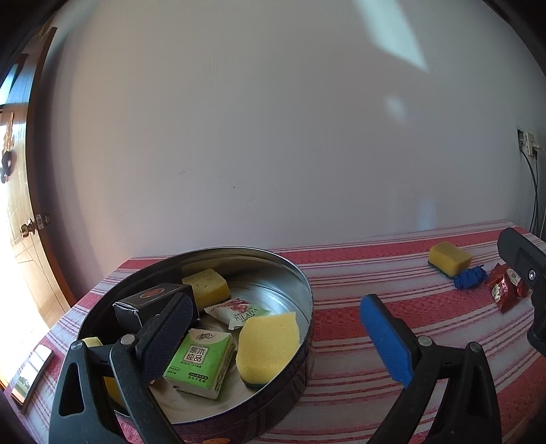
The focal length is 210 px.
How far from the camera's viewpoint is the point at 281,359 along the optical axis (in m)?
0.143

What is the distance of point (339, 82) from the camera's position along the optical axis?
29.2 cm

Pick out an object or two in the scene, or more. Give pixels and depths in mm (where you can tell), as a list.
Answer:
- green tissue pack (200,362): 150 mm
- phone-like slab (30,372)
- black box (153,301): 182 mm
- wooden door (20,204)
- white snack packet (236,313): 218 mm
- round metal tin (300,283)

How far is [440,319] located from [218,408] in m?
0.247

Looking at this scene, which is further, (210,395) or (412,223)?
(412,223)

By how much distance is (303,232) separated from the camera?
0.411 m

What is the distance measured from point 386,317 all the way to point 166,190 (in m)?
0.449

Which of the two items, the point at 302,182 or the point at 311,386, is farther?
the point at 302,182

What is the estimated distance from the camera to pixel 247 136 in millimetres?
349

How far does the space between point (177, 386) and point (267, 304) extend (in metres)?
0.148

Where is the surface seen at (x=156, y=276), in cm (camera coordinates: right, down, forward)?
(-17.6, 5.9, 27.8)

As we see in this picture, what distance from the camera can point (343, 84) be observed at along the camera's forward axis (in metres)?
0.293

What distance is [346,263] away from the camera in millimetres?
337

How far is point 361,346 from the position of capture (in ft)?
0.592

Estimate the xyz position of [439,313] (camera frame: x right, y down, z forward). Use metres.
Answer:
(0.197, 0.091, 0.182)

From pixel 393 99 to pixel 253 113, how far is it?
0.889 ft

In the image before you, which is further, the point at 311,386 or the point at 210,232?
the point at 210,232

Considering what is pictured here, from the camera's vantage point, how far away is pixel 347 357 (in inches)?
6.79
